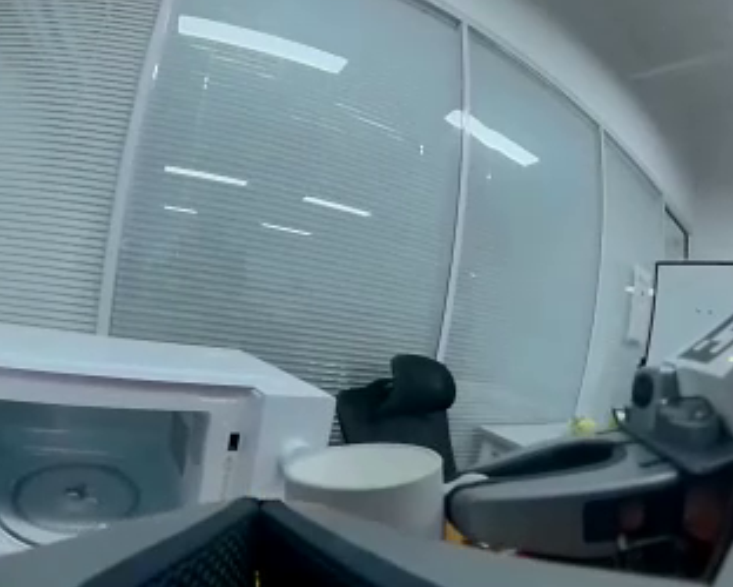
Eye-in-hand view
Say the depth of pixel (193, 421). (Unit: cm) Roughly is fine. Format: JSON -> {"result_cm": 38}
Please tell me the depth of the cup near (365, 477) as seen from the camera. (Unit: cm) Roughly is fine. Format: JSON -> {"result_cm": 15}
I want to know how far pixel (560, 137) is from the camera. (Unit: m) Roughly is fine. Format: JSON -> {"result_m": 1.75}
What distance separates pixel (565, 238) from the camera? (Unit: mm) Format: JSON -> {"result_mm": 1723}
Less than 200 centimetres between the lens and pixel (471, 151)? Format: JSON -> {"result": true}
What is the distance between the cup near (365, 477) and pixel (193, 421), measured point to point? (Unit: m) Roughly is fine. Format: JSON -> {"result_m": 0.32}
